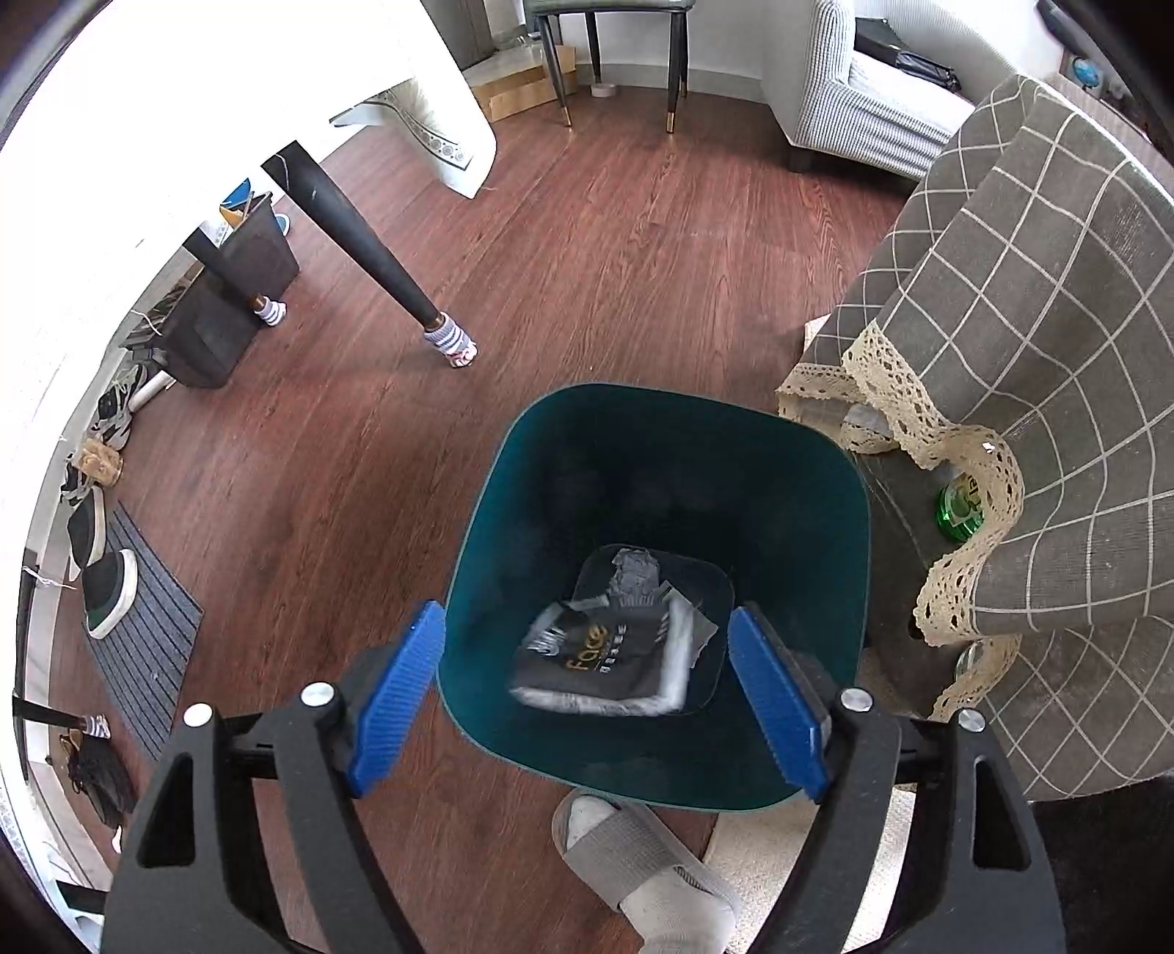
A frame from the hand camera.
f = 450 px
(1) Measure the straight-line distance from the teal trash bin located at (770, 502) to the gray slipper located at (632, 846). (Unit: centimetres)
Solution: ~36.4 centimeters
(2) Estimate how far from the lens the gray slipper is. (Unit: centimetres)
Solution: ~34.6 centimeters
